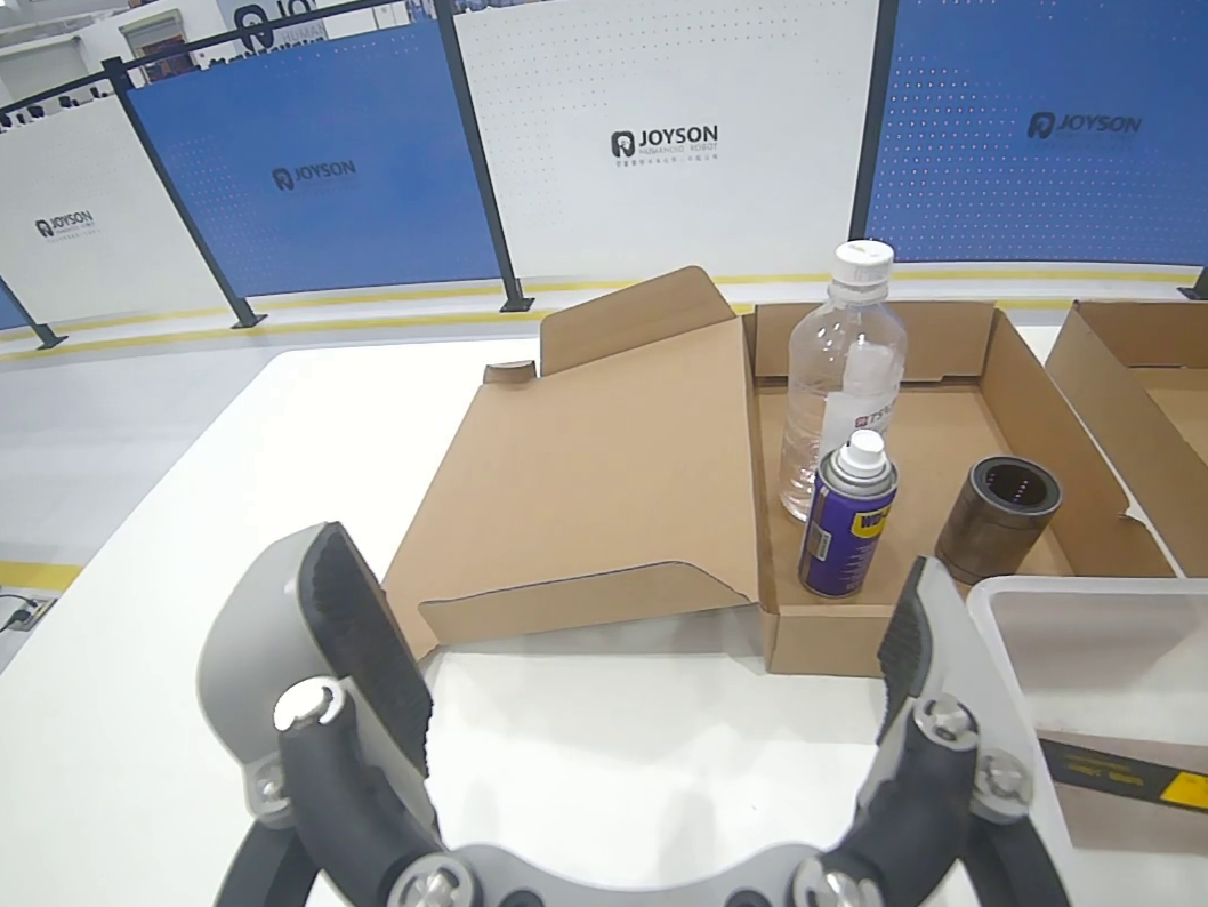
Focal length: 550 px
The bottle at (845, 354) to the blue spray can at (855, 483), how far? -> The distance separating the bottle at (845, 354) and the blue spray can at (855, 483) is roughly 7.3 centimetres.
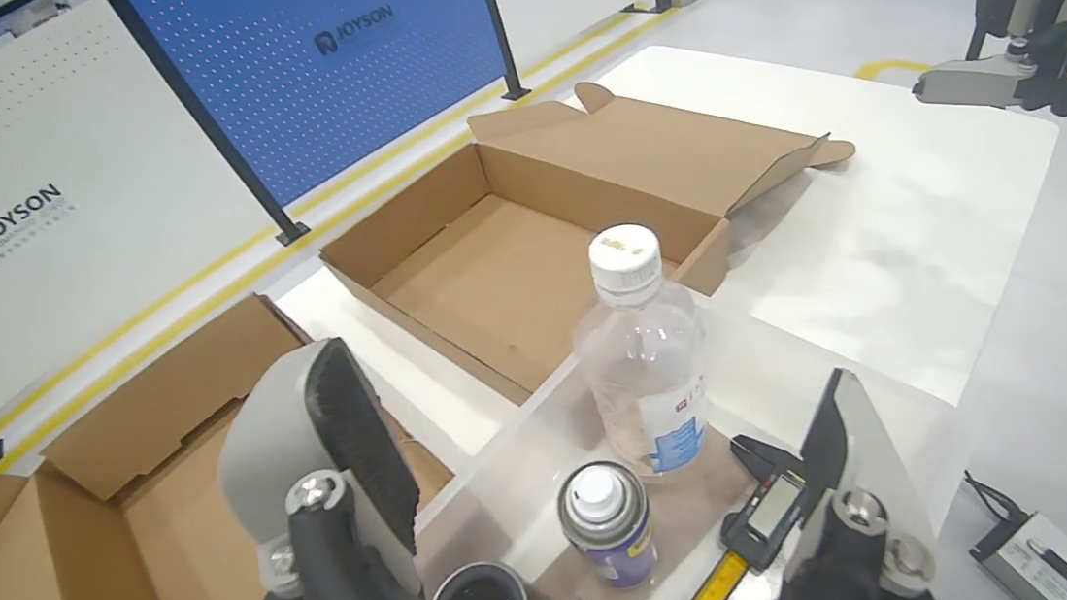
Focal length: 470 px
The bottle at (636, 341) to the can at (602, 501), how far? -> The distance separating the bottle at (636, 341) and the can at (602, 501) is roughly 7.5 centimetres.
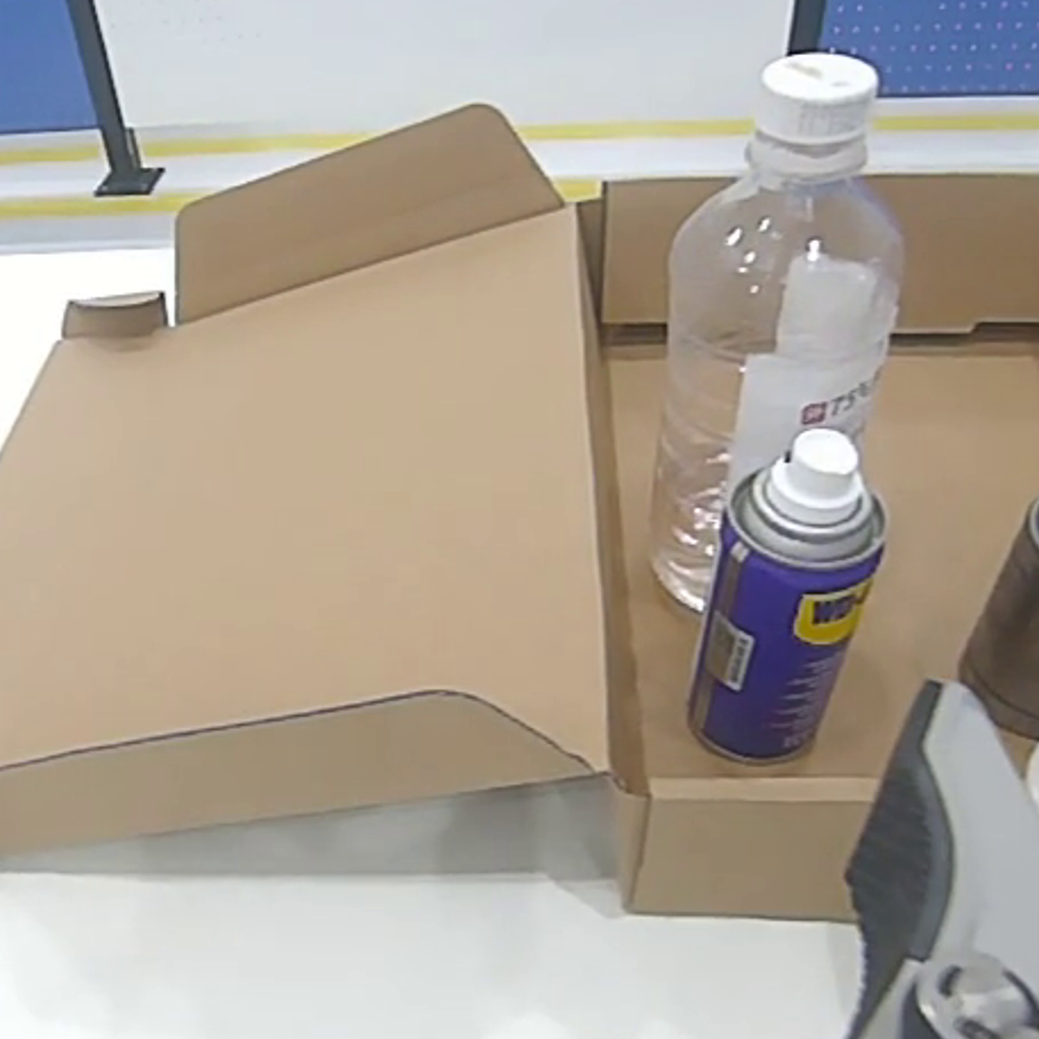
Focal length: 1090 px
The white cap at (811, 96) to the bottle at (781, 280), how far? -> The distance separating the white cap at (811, 96) and the bottle at (781, 280) is roughly 4.8 centimetres.
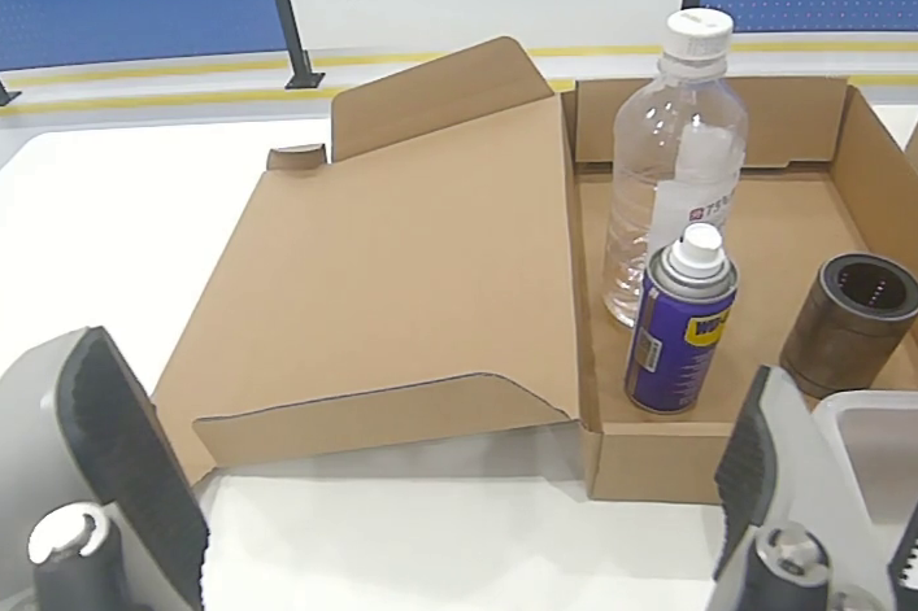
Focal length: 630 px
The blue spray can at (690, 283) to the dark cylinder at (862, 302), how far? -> The distance separating the blue spray can at (690, 283) and the dark cylinder at (862, 302) is roughly 12.1 centimetres.
